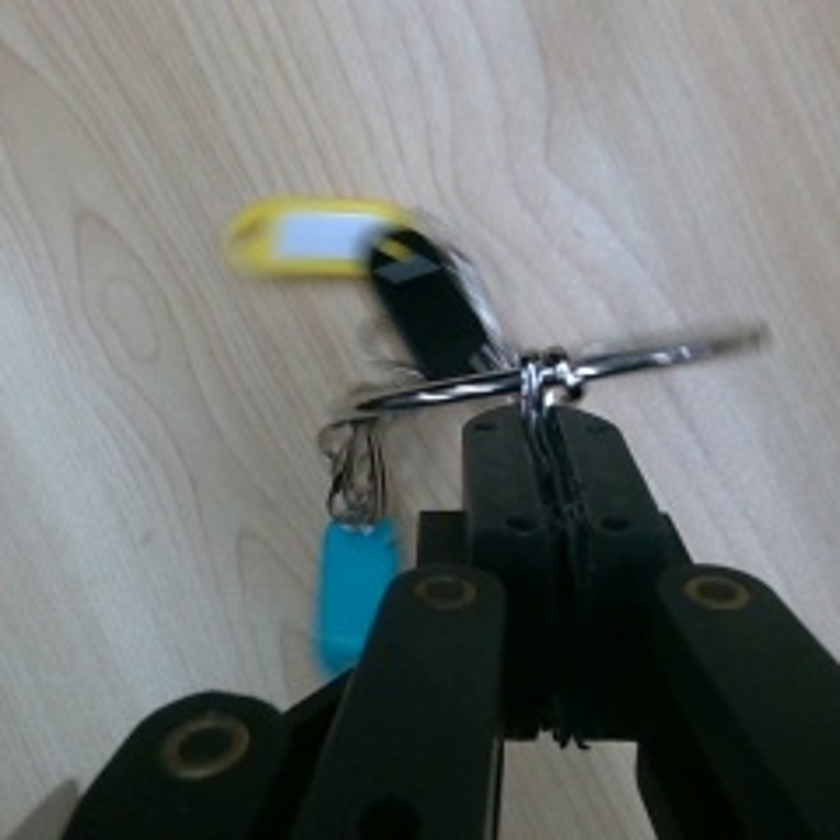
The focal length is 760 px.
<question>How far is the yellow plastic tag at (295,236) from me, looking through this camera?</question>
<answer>20.0 cm, roughly.</answer>
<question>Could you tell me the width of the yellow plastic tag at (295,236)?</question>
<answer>Approximately 1.9 cm.</answer>
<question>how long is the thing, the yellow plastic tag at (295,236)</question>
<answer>Somewhere around 4.0 cm.</answer>
